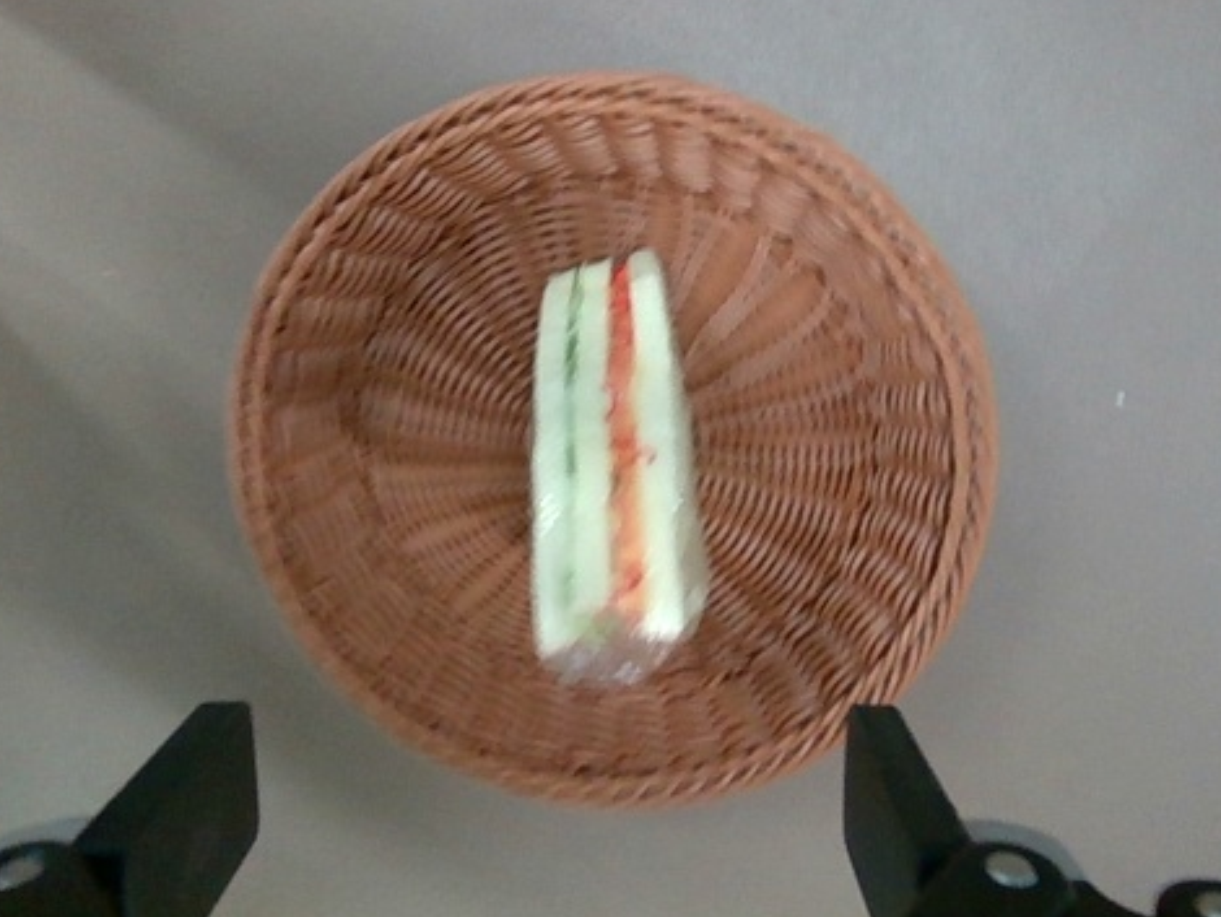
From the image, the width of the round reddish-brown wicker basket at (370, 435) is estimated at 288 mm.
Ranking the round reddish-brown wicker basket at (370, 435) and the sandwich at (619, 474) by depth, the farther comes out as the round reddish-brown wicker basket.
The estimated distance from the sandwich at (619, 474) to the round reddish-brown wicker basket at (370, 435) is 143 mm.
